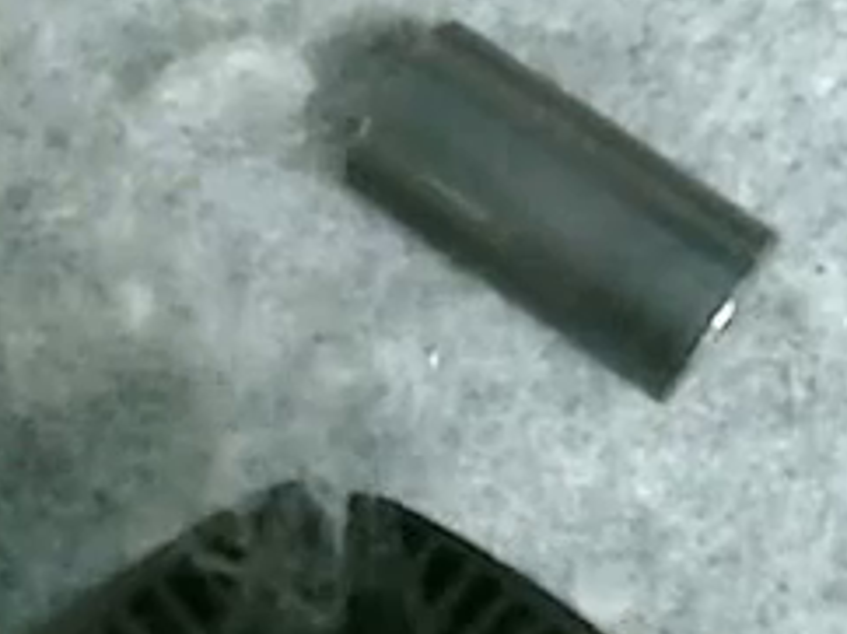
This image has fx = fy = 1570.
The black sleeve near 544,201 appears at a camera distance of 13.1 centimeters.
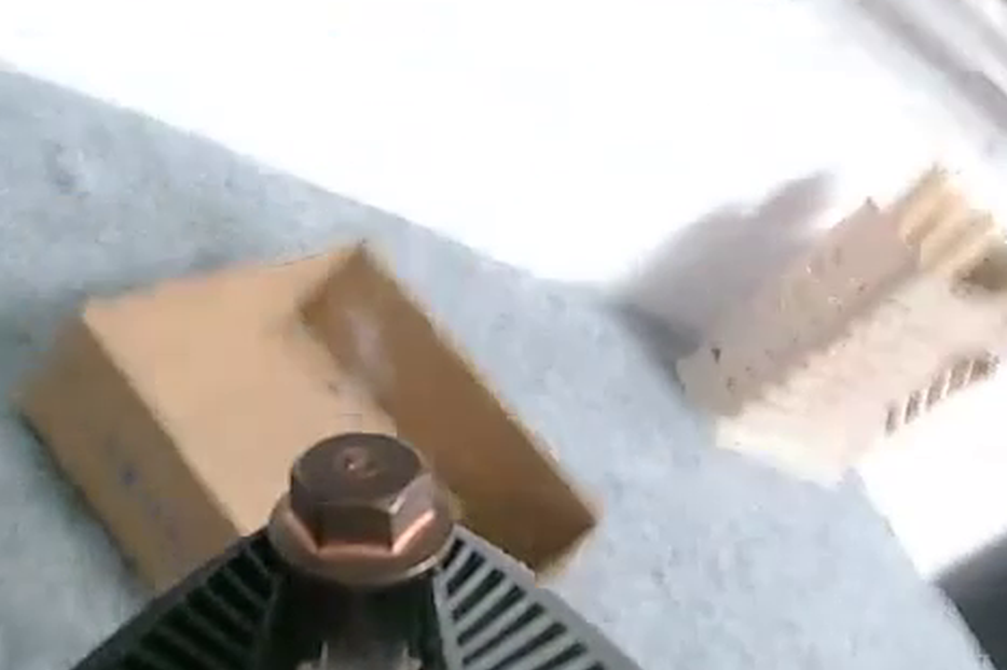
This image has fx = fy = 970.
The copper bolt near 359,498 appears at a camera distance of 11.1 centimeters.
